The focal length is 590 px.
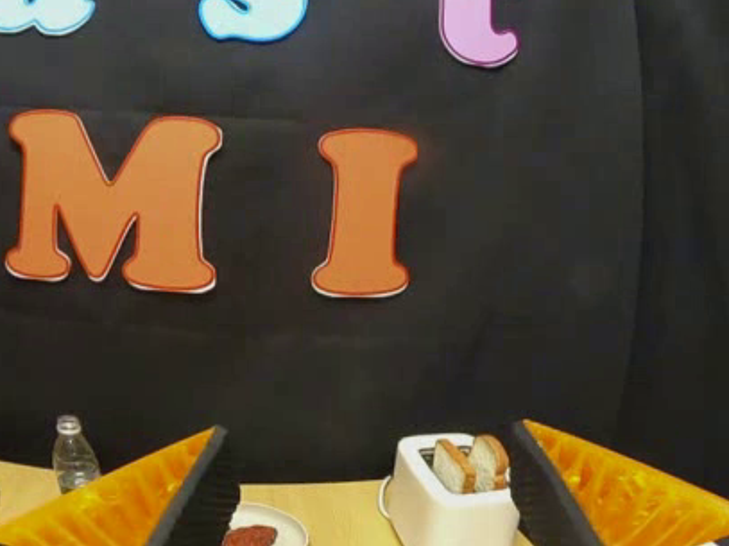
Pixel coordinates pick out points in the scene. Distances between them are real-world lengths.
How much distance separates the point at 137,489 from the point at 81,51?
90.8cm

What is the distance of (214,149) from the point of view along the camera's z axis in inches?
33.48

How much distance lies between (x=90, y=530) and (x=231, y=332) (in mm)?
820

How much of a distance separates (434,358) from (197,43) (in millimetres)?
715

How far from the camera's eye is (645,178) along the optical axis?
986mm

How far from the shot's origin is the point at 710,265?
845 mm

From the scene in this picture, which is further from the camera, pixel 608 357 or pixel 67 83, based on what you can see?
pixel 608 357

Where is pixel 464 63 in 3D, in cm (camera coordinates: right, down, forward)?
(17.5, -40.5, 91.2)

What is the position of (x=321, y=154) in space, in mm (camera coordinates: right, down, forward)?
(-69, -211, 886)

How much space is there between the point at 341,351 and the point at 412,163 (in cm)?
37.0

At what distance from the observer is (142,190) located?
83.8 cm

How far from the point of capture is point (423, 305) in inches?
37.49

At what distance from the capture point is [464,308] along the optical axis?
3.171ft

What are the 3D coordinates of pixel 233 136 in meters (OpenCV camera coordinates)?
(-0.207, -0.238, 0.855)

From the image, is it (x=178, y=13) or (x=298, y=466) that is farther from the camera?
(x=298, y=466)

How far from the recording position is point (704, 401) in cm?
82.1

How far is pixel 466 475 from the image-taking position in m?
0.603

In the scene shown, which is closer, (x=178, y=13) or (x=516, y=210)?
(x=178, y=13)

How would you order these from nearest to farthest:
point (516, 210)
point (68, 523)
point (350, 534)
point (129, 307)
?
point (68, 523), point (350, 534), point (129, 307), point (516, 210)

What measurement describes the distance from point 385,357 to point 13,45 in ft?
2.872

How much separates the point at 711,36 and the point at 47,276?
1254mm

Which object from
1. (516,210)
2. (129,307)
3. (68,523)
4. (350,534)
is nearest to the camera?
(68,523)

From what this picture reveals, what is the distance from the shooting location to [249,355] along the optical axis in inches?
35.86
